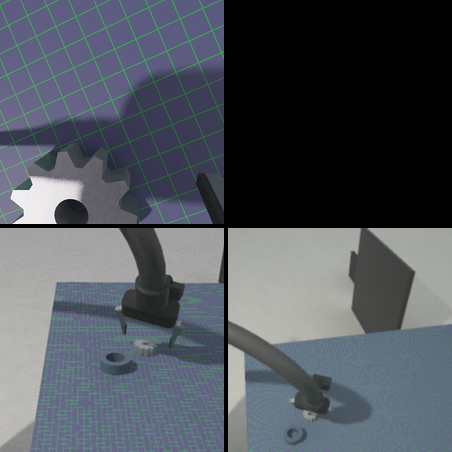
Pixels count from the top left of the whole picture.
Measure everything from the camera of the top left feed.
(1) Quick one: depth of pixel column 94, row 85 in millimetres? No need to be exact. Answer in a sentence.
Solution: That's 94 millimeters.
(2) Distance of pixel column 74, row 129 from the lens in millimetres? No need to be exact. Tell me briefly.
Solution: Close to 96 millimeters.
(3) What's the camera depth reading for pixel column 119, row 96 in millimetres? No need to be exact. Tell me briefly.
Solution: Around 94 millimeters.
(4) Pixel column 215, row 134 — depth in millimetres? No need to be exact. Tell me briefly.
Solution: 91 millimeters or so.
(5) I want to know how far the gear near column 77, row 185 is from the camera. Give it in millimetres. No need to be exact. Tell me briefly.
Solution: 82 millimeters or so.
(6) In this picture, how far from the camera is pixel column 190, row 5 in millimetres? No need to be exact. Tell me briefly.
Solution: Depth: 89 millimeters.
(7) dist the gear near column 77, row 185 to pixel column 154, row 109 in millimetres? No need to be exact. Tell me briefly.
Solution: About 38 millimeters.
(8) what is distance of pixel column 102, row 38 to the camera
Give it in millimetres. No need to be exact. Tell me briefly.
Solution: Looks like 93 millimeters.
